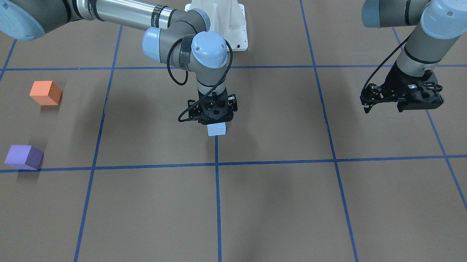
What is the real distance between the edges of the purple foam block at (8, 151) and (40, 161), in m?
0.08
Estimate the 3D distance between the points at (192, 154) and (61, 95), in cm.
53.0
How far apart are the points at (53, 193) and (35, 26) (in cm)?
48.2
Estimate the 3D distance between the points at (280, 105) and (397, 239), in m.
0.56
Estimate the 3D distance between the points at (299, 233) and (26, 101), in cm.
102.8
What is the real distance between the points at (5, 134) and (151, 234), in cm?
60.6
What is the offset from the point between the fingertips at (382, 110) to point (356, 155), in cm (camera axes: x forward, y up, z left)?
16.4, -14.5, -0.4
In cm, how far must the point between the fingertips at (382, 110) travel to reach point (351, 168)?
23.2
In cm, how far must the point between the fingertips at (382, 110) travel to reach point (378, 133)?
23.9
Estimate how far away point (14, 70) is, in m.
0.94
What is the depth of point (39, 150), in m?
0.82
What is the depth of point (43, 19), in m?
0.62
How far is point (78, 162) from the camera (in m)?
0.82
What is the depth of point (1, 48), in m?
0.97
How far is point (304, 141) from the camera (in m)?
0.89
